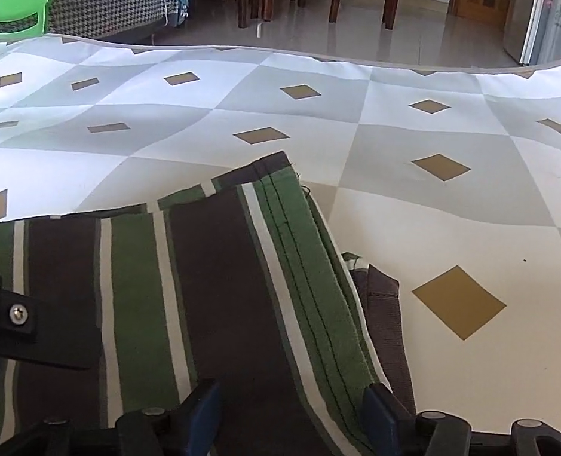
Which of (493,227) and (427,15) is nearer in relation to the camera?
(493,227)

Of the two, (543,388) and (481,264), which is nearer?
(543,388)

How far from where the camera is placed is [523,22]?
220.4 centimetres

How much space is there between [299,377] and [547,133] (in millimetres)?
492

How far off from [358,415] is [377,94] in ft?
1.726

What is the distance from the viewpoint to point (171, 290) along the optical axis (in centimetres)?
19.5

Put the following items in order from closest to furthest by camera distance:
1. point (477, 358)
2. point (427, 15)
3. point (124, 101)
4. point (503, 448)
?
1. point (503, 448)
2. point (477, 358)
3. point (124, 101)
4. point (427, 15)

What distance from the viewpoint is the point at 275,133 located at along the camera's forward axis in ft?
1.402

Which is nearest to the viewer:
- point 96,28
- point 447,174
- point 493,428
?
point 493,428

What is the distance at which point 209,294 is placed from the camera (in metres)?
0.193

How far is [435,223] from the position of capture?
0.299 m

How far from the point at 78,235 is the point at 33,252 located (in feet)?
0.087

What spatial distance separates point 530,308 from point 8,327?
0.822ft

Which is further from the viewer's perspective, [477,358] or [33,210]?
[33,210]

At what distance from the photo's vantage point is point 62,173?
33.2 cm

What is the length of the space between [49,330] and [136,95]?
1.663ft

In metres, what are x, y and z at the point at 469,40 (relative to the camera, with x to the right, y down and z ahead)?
(1.271, -1.324, 2.680)

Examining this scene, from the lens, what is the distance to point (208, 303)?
19.0 centimetres

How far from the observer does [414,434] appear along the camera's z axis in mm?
90

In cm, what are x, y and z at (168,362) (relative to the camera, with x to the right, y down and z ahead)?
(-4.6, 5.3, 16.9)

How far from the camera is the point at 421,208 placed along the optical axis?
313 millimetres

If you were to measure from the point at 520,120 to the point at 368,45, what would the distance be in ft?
5.878

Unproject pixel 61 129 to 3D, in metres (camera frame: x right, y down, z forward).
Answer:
(-0.240, -0.115, 0.443)
